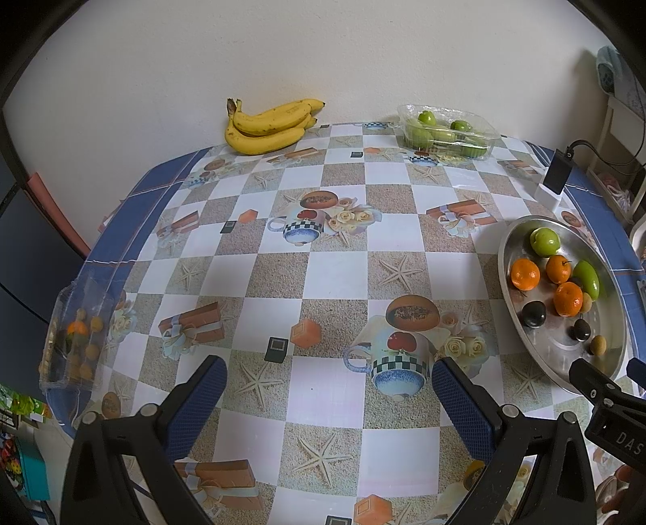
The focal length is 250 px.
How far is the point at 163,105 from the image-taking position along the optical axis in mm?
411

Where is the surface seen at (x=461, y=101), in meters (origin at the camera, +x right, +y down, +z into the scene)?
(0.294, -0.402, 0.375)

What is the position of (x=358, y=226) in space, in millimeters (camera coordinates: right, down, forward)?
(37, -69, 293)

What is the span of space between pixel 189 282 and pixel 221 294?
6.1 centimetres

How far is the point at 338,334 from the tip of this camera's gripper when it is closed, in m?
0.096

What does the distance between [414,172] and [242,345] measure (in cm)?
33.6

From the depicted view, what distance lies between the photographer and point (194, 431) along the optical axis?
0.069 meters

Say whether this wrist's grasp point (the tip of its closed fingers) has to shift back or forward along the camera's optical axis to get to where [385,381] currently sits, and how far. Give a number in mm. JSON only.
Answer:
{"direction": "forward", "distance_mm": 65}

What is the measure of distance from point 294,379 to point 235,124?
47.9cm

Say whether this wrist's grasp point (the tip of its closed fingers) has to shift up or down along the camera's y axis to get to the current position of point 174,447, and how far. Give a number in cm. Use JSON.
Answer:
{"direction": "down", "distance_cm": 1.8}

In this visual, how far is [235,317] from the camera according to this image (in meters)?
0.250

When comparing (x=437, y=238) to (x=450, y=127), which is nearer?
(x=437, y=238)

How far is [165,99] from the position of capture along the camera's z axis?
1.311 feet

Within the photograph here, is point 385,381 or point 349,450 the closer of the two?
point 349,450

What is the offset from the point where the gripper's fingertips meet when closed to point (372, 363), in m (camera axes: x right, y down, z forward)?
(0.039, 0.034, 0.075)

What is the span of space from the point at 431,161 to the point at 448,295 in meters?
0.253

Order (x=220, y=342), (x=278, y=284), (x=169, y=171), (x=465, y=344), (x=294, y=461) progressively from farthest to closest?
(x=169, y=171) → (x=278, y=284) → (x=220, y=342) → (x=465, y=344) → (x=294, y=461)

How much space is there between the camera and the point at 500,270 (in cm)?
20.0

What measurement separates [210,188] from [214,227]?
0.118 metres

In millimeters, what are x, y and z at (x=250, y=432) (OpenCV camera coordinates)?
(-68, 132, 185)

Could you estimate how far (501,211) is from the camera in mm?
280

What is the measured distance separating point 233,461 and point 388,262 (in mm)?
253

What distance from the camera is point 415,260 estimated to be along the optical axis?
25.8 cm

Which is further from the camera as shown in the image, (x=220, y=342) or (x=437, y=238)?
(x=437, y=238)

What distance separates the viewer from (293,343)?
22.6 cm

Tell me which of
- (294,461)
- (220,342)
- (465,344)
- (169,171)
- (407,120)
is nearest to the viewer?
(294,461)

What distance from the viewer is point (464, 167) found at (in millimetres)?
339
